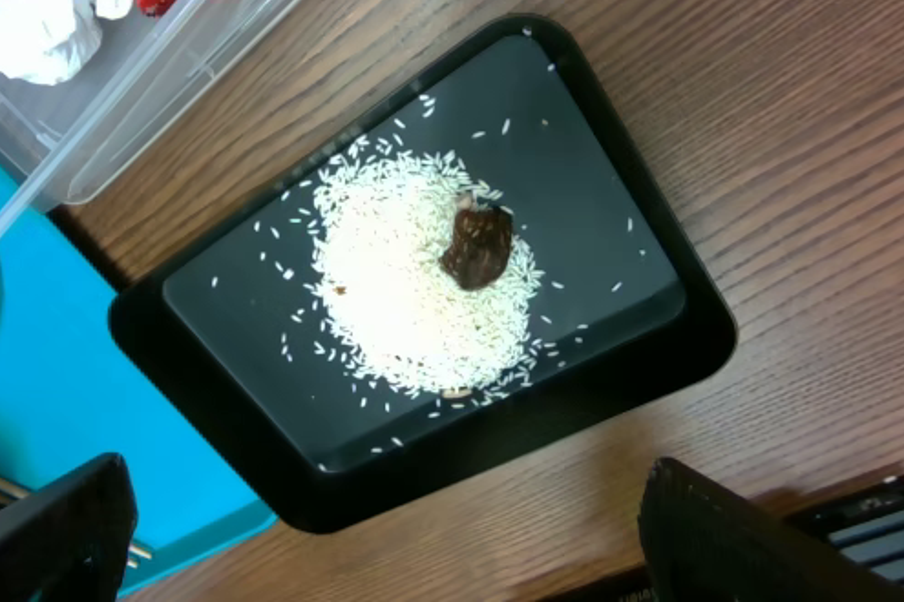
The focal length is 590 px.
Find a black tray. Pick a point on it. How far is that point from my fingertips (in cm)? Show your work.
Where the fingertips would meet: pixel (382, 489), depth ≈ 9.5 cm
Black tray: pixel (276, 411), depth ≈ 37.4 cm
Forward = object depth - fingertip depth = 37.4 - 9.5 = 27.9 cm
Right of the fingertips ≈ -6.7 cm
Down from the fingertips ≈ 5.4 cm
Total distance = √(forward² + right² + down²) = √(27.9² + (-6.7)² + 5.4²) = 29.2 cm
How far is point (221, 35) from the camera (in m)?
0.277
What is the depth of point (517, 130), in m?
0.276
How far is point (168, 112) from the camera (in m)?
0.301
